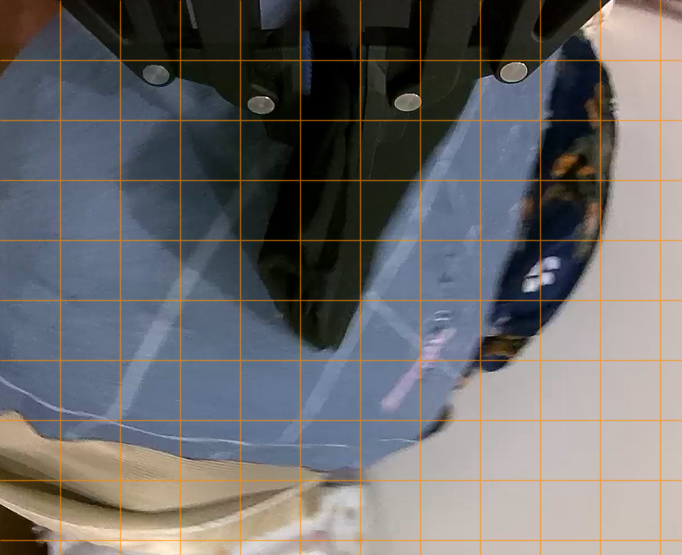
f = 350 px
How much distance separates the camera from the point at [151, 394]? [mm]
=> 130 millimetres.
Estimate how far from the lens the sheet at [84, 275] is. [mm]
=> 95 millimetres.
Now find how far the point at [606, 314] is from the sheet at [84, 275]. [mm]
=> 744 millimetres.
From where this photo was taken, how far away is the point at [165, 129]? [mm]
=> 100 millimetres.
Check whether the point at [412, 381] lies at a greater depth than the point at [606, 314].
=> No.
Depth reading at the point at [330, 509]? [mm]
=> 502 millimetres.
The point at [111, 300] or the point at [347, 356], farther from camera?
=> The point at [347, 356].
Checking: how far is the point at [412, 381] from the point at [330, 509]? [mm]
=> 341 millimetres.
